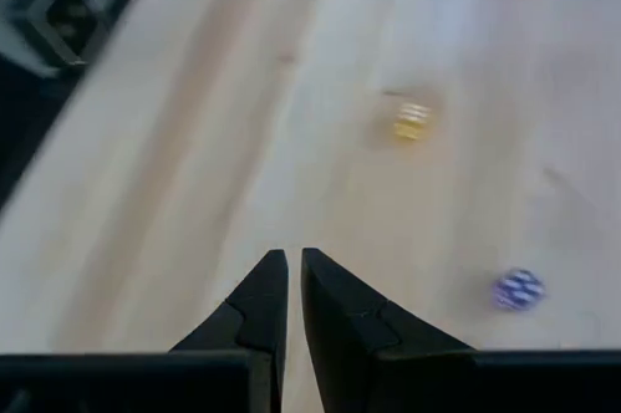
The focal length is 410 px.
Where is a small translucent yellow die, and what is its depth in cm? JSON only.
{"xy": [411, 126], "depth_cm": 21.6}
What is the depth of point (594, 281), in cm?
17.0
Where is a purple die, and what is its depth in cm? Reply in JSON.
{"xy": [519, 291], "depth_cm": 16.8}
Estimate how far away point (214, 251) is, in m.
0.207
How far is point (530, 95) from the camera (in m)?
0.214
